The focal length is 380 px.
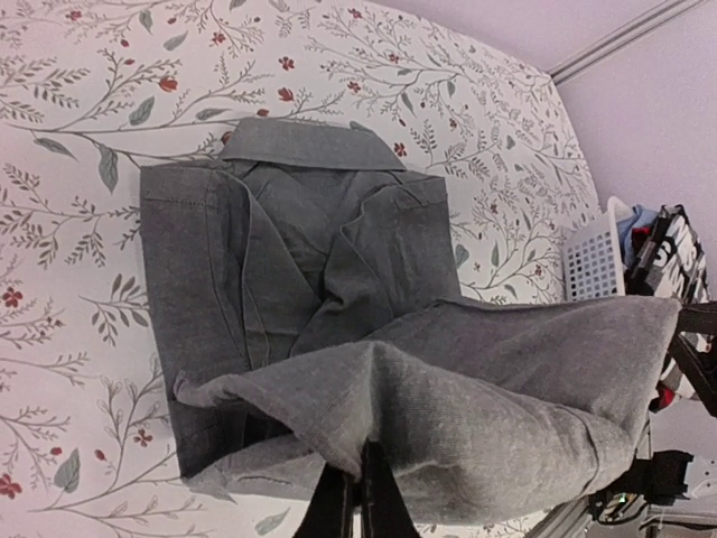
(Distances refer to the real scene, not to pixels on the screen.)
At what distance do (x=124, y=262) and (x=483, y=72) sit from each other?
0.534m

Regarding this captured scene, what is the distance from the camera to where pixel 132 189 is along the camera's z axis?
23.6 centimetres

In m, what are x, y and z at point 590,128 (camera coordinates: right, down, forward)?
(0.496, -0.284, 0.664)

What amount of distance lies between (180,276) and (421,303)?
19.8cm

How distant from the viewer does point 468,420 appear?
9.9cm

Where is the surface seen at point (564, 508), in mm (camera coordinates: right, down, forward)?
(290, 339, 401)

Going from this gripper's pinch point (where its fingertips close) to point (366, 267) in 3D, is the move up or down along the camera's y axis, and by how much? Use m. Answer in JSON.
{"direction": "up", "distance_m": 0.049}

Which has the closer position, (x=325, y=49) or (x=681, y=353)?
(x=681, y=353)

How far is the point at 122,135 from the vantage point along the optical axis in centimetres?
23.8

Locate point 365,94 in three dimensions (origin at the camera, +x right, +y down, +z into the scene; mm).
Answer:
(11, -175, 369)

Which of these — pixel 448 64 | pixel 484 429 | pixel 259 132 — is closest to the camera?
pixel 484 429

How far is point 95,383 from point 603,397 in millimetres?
282

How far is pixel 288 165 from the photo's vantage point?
29.5 cm

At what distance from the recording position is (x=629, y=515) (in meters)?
0.488

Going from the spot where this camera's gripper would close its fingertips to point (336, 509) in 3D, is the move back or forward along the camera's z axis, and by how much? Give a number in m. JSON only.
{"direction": "back", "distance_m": 0.031}

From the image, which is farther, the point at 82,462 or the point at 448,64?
the point at 448,64

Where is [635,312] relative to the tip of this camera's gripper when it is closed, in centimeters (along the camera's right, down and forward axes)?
(14.5, -2.7, 6.6)

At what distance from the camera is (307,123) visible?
323 mm

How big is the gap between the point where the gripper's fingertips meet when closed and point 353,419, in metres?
0.014

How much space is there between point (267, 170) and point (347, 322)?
132 millimetres

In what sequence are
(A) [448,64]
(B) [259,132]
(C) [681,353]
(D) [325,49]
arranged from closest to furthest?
(C) [681,353] < (B) [259,132] < (D) [325,49] < (A) [448,64]

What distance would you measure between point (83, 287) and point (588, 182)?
764 millimetres

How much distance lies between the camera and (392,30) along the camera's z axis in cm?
42.2

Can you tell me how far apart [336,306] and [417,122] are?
0.236 metres

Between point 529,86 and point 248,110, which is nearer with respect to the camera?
point 248,110

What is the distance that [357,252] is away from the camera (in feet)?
0.990

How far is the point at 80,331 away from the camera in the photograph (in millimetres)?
200
